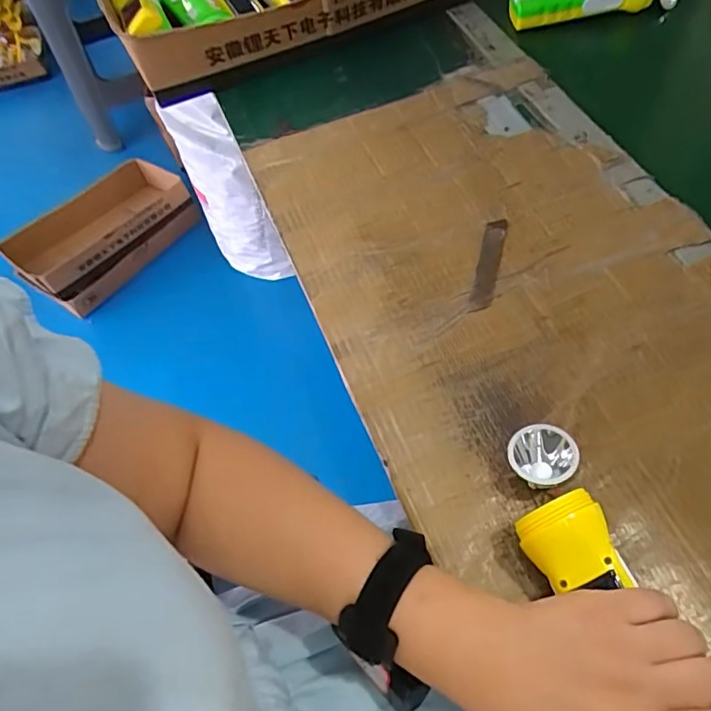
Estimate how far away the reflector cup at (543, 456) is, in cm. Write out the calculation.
Edge pixels: (507, 456), (580, 456)
Real size ≈ 4.9 cm
Apparent size = 580 - 507 = 73 px
Focal length ≈ 550 px
Distance from the camera = focal length · real size / apparent size = 550 · 4.9 / 73 = 36.9 cm
